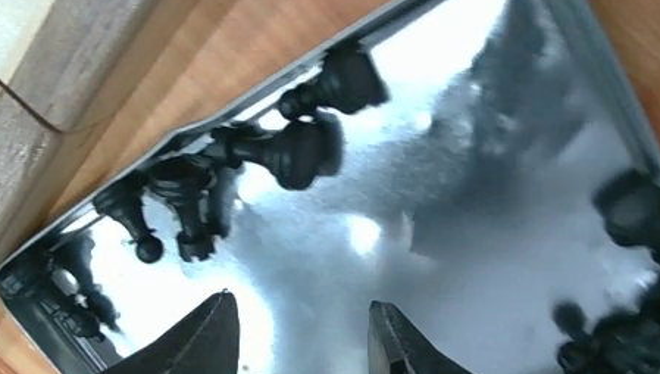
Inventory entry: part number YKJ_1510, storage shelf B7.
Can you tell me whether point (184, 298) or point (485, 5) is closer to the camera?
point (485, 5)
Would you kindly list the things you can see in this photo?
There are black chess pieces in a shiny metal tray on a wooden surface, a pale block-like object at the upper left, and two dark gripper fingers.
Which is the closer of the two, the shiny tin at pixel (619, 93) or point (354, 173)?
shiny tin at pixel (619, 93)
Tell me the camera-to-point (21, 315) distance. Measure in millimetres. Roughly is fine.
204
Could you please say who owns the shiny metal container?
I can't tell from the photo.
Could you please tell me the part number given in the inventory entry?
The part number is YKJ_1510.
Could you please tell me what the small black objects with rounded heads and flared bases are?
Black chess pieces
